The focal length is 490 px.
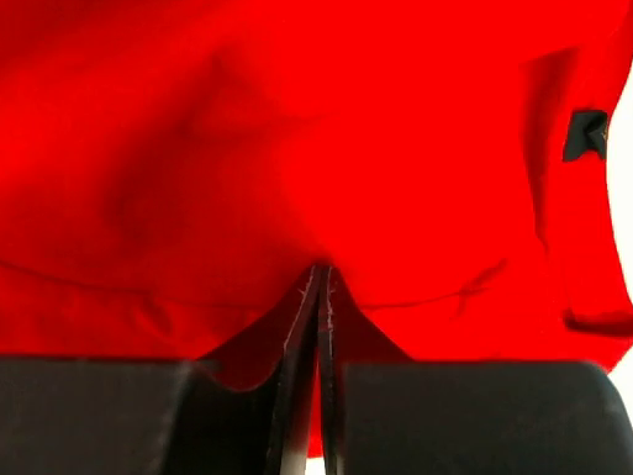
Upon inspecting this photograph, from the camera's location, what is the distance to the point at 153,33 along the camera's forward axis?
0.111m

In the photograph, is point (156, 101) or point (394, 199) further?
point (394, 199)

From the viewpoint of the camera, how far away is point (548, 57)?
0.434ft

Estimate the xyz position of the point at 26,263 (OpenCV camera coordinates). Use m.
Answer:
(-0.077, 0.007, 0.132)

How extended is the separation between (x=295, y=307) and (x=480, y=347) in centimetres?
8.7

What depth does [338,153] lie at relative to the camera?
133 mm

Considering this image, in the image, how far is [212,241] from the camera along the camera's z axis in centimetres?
13.8

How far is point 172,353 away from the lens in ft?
0.482

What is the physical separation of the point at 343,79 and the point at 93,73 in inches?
2.34

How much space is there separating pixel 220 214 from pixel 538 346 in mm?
121

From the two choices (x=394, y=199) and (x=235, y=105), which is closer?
(x=235, y=105)

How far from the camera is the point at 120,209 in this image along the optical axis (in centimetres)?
13.0

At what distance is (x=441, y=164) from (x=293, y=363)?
0.084 m

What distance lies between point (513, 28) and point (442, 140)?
35 millimetres

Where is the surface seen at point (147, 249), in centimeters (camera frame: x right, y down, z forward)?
(-4.7, 0.3, 13.6)

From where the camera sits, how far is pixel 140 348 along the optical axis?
145 mm

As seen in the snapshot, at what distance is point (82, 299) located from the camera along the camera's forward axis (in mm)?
139

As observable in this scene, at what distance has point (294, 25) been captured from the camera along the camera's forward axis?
11.5 centimetres

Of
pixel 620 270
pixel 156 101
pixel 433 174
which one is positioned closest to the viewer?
pixel 156 101

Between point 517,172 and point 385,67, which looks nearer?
point 385,67

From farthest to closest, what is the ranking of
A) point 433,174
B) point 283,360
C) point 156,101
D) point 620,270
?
point 620,270 → point 433,174 → point 156,101 → point 283,360

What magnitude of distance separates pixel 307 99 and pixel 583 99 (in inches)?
3.25

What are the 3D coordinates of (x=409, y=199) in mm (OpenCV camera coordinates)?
(28, -11, 143)
